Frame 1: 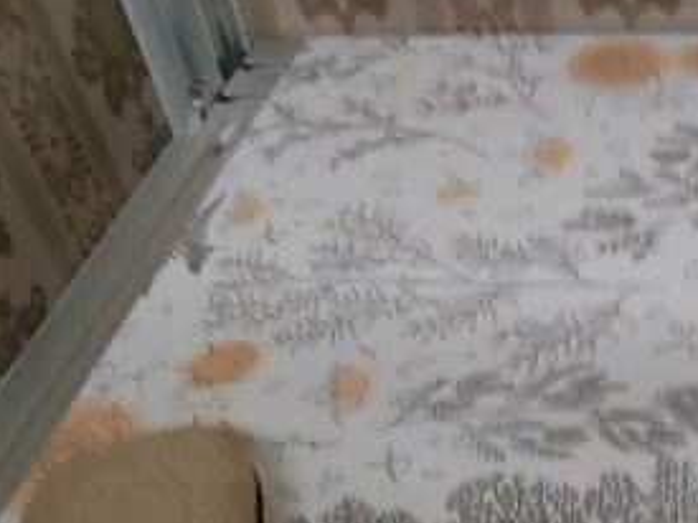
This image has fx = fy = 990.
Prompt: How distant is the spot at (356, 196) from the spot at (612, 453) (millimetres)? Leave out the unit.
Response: 156

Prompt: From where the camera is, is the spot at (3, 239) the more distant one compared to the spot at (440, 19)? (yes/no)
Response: no

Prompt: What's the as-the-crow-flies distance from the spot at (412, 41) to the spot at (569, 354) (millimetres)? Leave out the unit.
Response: 216

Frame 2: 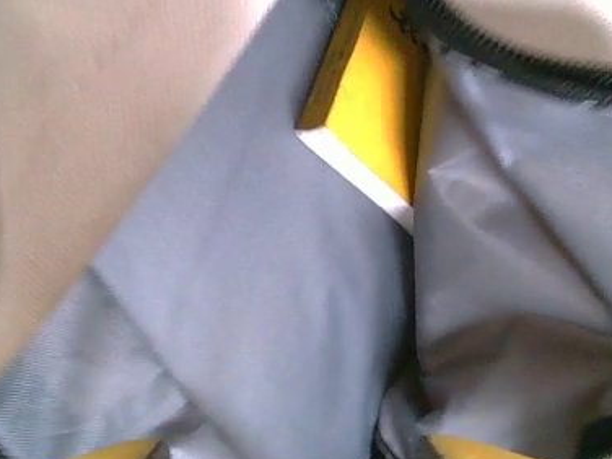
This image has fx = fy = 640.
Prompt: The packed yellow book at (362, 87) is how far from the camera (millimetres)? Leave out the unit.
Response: 206

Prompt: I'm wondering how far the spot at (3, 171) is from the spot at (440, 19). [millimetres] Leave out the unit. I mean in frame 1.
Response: 215

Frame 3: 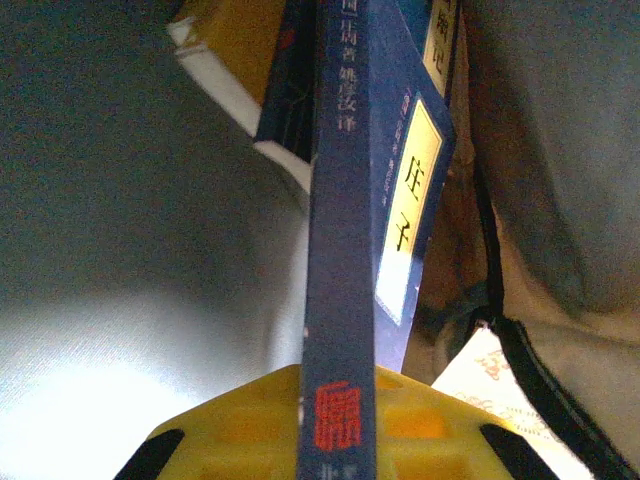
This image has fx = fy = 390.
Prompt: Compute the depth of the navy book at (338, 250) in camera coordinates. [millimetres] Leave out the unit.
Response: 63

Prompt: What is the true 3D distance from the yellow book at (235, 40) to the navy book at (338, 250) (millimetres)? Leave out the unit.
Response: 87

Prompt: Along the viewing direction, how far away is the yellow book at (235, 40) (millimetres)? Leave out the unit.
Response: 116

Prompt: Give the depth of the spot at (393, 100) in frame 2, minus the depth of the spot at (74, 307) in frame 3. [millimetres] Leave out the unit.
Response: 112

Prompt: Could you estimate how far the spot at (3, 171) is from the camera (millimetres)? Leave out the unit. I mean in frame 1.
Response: 423

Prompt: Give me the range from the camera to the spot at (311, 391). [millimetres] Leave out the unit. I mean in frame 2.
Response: 223

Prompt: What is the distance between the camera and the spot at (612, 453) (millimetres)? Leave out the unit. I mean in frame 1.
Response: 264

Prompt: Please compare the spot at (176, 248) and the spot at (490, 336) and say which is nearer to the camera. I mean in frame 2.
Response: spot at (176, 248)

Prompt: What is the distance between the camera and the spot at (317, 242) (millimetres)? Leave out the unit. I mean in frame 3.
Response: 63

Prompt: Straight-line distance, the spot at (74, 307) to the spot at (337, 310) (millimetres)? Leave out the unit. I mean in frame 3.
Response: 86

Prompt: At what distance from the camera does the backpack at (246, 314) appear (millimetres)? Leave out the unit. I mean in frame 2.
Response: 194

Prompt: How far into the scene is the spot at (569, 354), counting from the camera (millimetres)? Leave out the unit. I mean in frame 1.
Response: 296

